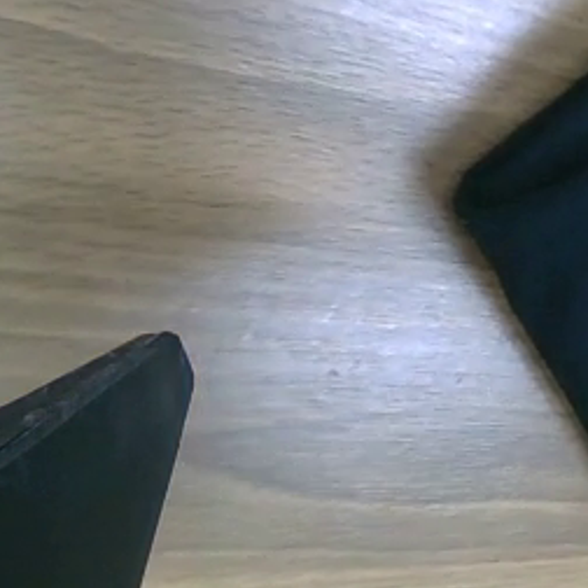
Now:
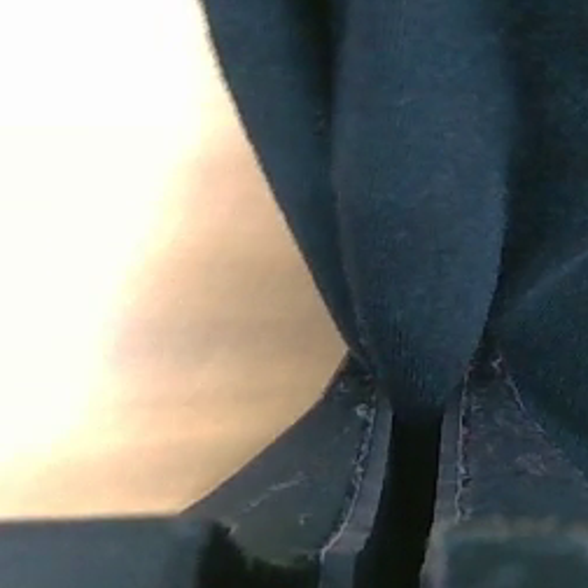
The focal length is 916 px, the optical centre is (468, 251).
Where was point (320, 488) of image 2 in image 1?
on the gripper
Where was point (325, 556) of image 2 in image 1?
on the gripper
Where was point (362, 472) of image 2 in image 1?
on the gripper
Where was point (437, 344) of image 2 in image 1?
moved
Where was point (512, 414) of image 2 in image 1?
on the gripper
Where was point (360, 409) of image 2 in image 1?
on the gripper
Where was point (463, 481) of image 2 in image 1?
on the gripper
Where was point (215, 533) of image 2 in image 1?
on the gripper
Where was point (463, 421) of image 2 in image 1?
on the gripper
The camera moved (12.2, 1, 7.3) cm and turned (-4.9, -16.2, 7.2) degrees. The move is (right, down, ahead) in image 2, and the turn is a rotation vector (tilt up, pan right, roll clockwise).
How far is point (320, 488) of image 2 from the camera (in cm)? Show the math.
In image 1: it moves with the camera, so can't triangulate
Depth by eye ≈ 8.4 cm
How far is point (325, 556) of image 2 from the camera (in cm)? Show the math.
In image 1: it moves with the camera, so can't triangulate
Depth by eye ≈ 6.2 cm
